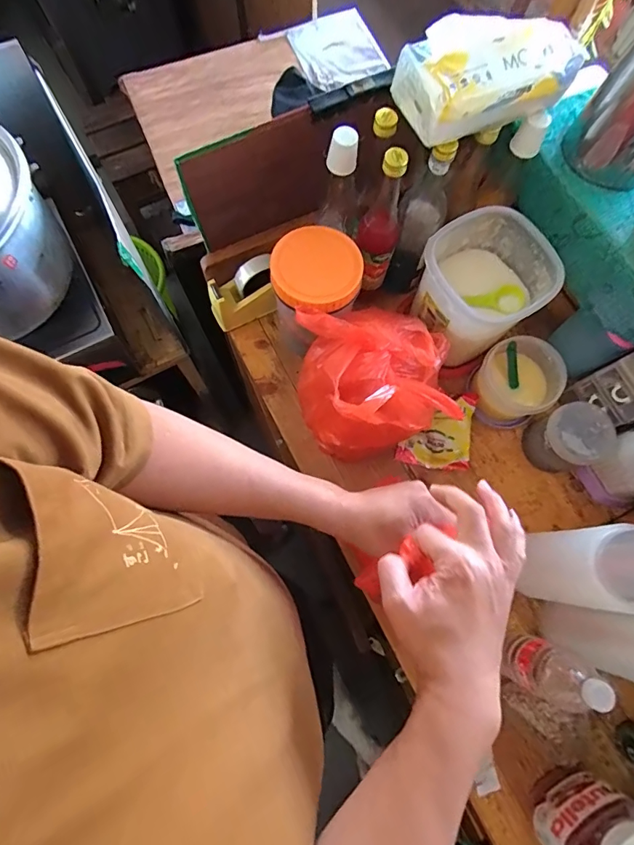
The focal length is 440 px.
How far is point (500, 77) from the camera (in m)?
0.463
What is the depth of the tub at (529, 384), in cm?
68.9
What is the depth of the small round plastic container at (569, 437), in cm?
66.1
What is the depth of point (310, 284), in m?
0.600
